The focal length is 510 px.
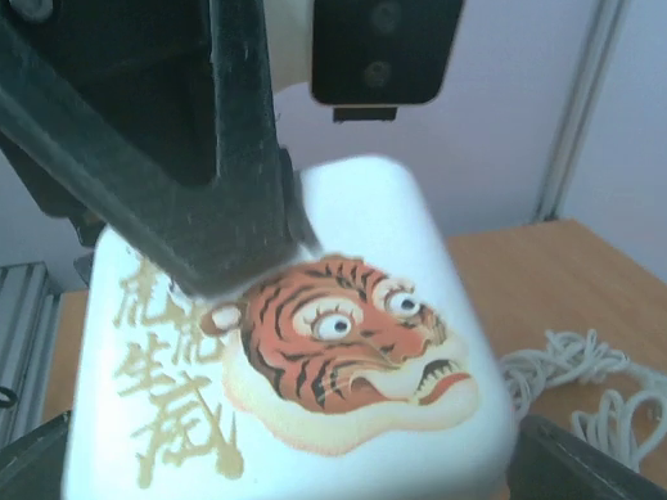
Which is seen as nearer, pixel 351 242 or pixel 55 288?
pixel 351 242

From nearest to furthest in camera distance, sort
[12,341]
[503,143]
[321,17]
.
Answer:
1. [321,17]
2. [12,341]
3. [503,143]

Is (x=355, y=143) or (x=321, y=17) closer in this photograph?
(x=321, y=17)

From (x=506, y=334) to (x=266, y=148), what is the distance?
1.671 feet

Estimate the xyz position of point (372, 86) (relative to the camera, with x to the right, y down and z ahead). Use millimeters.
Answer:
(12, -52, 163)

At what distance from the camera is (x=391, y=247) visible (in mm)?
79

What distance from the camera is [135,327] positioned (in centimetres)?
7.2

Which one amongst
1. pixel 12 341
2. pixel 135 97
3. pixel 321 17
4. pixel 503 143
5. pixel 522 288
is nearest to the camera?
pixel 135 97

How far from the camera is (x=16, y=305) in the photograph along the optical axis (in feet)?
1.776

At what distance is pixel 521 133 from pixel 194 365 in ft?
2.416

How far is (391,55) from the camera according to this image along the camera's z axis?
0.155m

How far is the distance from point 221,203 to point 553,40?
2.303 ft

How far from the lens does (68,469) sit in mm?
63

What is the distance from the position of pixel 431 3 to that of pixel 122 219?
110 mm

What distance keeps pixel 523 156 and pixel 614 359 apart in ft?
1.214

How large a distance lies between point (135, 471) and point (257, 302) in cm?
2.7

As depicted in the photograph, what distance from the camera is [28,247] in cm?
59.5

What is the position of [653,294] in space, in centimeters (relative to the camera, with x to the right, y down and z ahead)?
(37.4, 5.3, 61.0)

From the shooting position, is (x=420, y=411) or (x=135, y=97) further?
(x=135, y=97)

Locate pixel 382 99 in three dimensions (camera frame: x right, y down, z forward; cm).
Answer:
(1.6, -4.9, 16.7)

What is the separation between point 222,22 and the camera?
91 mm

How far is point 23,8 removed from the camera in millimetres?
89

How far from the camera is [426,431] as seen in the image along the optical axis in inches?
2.44
